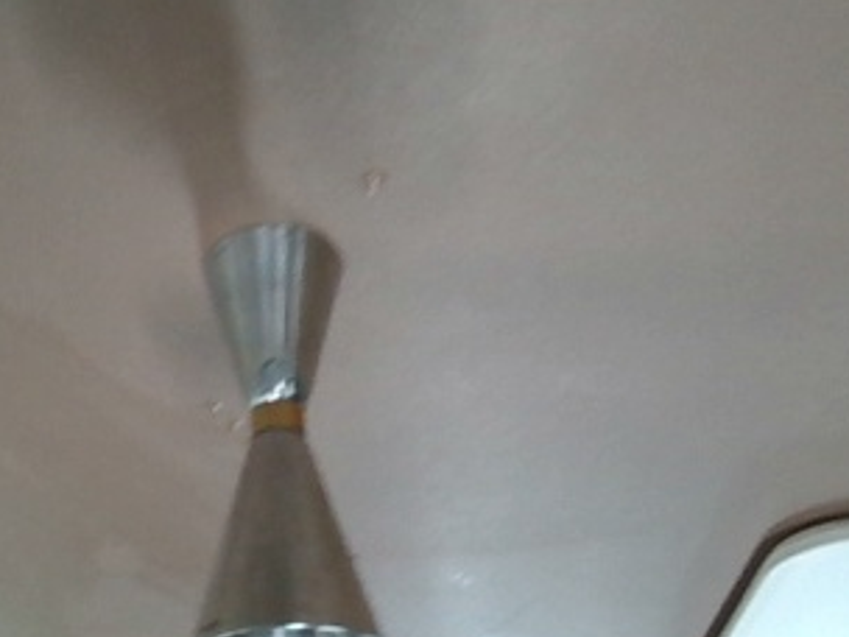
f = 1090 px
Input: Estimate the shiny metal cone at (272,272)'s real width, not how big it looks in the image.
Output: 3.3 centimeters
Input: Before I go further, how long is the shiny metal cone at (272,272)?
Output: 4.9 centimeters
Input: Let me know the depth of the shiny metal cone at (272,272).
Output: 30.4 centimeters
